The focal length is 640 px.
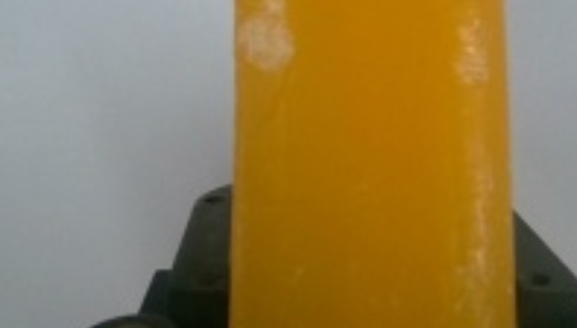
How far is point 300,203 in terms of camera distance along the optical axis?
7.0 centimetres

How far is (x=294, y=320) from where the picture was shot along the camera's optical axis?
69 mm

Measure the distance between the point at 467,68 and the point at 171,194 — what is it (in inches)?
5.36

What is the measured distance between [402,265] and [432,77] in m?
0.02

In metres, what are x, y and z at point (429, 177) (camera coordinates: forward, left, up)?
(0.070, -0.015, -0.002)

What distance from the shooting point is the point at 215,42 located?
207 millimetres

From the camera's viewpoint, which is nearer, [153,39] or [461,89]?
[461,89]

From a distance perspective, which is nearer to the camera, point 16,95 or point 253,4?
point 253,4

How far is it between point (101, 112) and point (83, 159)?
16 millimetres

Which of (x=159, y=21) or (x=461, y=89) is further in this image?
(x=159, y=21)

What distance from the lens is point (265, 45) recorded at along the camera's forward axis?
0.07m

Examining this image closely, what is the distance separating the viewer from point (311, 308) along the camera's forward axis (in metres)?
0.07

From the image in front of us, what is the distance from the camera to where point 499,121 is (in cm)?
7.3

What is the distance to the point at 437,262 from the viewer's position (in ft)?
0.22

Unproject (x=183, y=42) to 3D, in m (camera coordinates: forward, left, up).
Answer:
(0.207, 0.034, 0.039)

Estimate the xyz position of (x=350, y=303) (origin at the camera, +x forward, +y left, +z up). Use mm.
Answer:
(68, -7, -15)

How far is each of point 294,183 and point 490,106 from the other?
0.02 meters

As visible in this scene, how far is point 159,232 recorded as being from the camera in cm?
19.1

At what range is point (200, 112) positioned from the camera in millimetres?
201

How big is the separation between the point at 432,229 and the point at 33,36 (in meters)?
0.18
